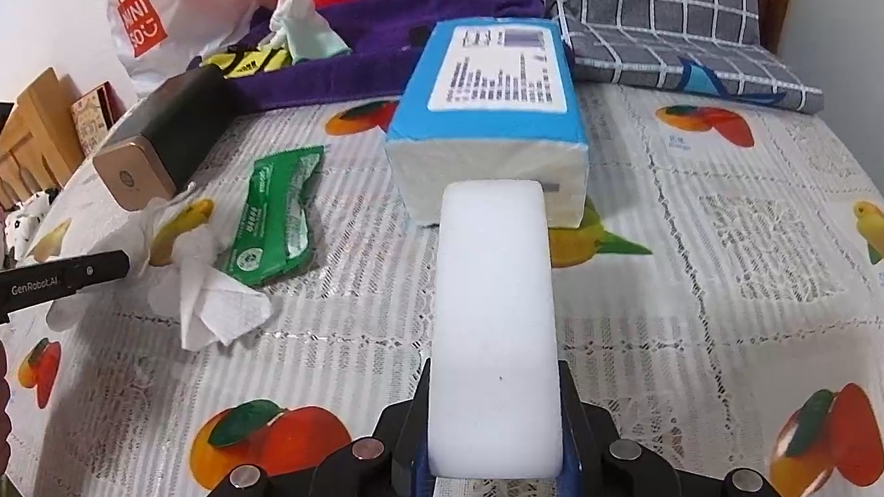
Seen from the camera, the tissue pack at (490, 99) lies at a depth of 18 centimetres.
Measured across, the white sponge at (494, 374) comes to 3 centimetres.
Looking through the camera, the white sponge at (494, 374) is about 9 centimetres away.
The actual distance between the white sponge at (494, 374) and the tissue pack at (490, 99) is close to 14 centimetres.
